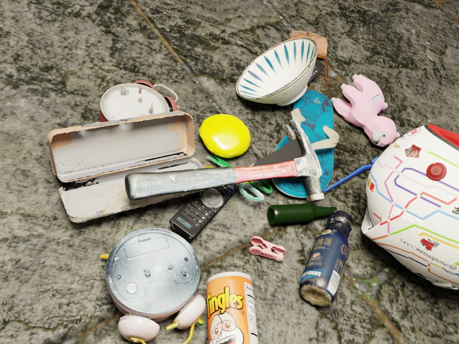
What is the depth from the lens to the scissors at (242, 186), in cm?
73.2
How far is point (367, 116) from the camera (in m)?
0.887
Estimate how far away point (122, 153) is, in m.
0.594
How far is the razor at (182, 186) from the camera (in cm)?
69.3
